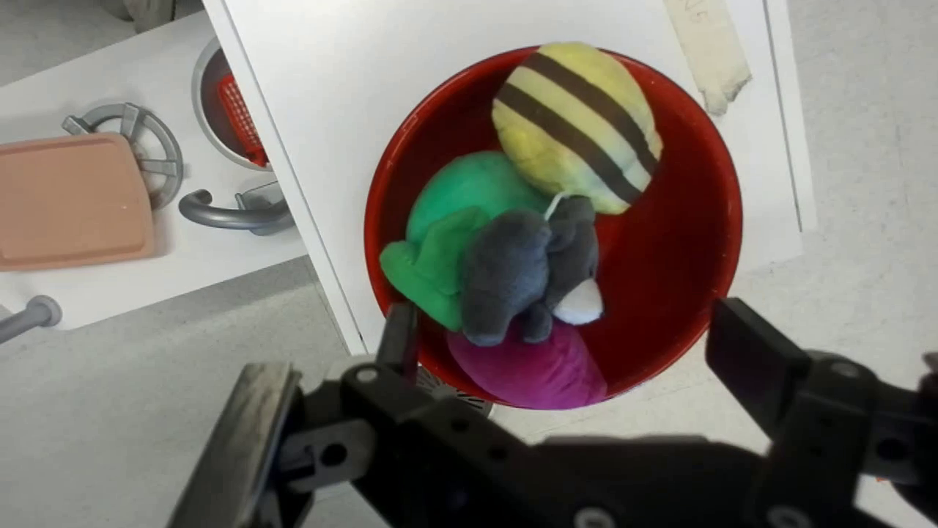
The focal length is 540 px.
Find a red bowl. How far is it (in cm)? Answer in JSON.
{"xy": [670, 264], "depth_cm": 25.4}
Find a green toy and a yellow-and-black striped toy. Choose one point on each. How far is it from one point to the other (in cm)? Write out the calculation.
Green toy: pixel (470, 191), depth ≈ 22.1 cm
Yellow-and-black striped toy: pixel (578, 125), depth ≈ 17.2 cm
Gap across the image ≈ 3.7 cm
Depth gap = 22.1 - 17.2 = 4.9 cm
Total distance = √(gap across the image² + depth gap²) = √(3.7² + 4.9²) = 6.1 cm
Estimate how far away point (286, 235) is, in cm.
67.3
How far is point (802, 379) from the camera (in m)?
0.120
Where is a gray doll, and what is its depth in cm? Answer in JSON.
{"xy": [506, 270], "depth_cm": 18.9}
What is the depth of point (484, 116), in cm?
24.0
